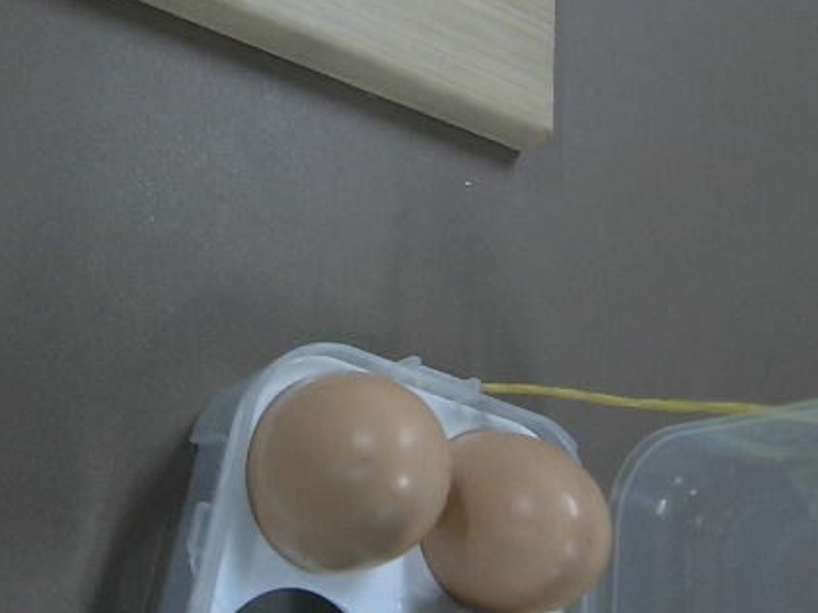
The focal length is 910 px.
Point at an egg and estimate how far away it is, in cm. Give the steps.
Pixel: (347, 464)
Edge pixels: (246, 477), (448, 464)
Apparent span = sqrt((448 - 246)^2 + (477 - 464)^2) = 202 px
True span: about 4.3 cm
Depth = focal length * true span / apparent span = 910 * 4.3 / 202 = 19.4 cm
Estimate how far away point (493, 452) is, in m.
0.21
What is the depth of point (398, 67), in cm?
27.6
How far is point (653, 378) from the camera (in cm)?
31.2
